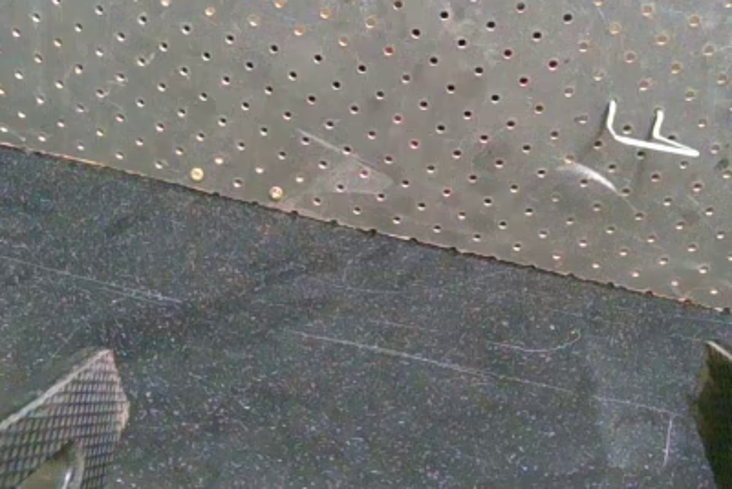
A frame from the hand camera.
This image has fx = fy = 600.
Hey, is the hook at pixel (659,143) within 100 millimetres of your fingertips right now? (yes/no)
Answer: no
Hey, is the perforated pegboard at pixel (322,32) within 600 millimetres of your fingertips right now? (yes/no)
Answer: yes
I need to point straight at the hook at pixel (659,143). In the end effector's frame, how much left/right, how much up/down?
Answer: right 137 millimetres, then down 68 millimetres
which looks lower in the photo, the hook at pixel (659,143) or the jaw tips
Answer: the jaw tips
